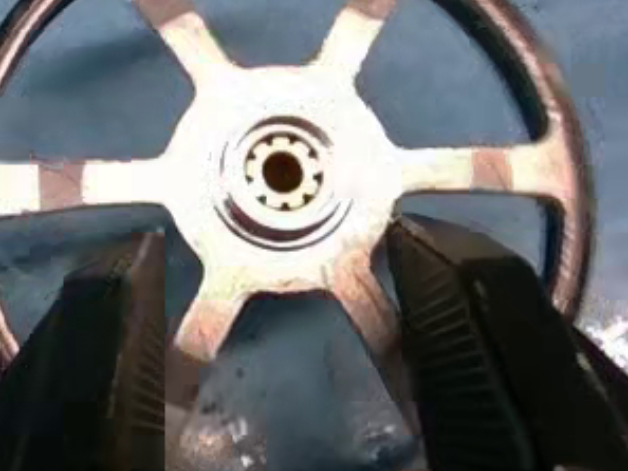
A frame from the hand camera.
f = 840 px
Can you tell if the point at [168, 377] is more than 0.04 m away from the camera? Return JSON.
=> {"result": true}
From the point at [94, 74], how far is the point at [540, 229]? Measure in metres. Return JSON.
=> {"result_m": 0.077}
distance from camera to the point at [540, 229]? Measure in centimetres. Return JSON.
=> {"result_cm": 13.9}
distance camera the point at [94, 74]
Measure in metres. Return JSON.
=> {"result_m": 0.138}
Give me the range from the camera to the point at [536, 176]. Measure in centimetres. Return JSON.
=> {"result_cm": 10.3}
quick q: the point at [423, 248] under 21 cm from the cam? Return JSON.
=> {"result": true}
